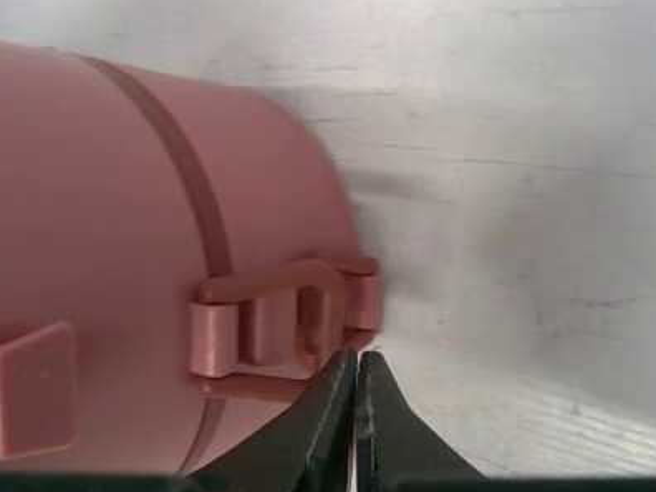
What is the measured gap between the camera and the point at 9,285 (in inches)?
4.90

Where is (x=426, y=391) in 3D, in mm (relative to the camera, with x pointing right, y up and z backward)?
(33, -49, -215)

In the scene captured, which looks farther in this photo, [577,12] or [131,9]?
[131,9]

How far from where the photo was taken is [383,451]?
0.086 m

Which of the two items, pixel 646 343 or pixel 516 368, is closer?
pixel 646 343

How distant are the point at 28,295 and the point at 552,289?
138mm

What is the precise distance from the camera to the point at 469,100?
7.90 inches

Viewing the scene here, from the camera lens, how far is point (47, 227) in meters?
0.134

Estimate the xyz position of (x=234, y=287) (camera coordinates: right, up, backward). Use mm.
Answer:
(-22, -10, -160)

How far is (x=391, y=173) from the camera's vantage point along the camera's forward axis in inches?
8.58

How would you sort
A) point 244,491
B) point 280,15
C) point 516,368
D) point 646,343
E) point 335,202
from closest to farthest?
point 244,491 < point 646,343 < point 516,368 < point 335,202 < point 280,15

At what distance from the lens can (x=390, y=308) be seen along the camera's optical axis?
0.221 meters

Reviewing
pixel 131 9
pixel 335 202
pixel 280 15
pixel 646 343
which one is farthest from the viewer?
pixel 131 9

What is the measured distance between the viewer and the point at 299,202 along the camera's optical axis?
0.655 feet

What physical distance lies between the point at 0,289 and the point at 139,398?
1.56 inches

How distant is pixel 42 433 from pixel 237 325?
2.09 inches

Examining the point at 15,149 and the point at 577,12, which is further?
the point at 577,12

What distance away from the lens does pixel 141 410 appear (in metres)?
0.148

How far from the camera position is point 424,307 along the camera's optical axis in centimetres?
21.4

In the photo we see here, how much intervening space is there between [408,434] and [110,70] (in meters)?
0.138

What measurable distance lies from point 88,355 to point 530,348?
0.125 meters

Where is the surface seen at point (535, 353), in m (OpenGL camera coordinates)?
(0.064, -0.033, -0.192)

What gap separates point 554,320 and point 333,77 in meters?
0.111
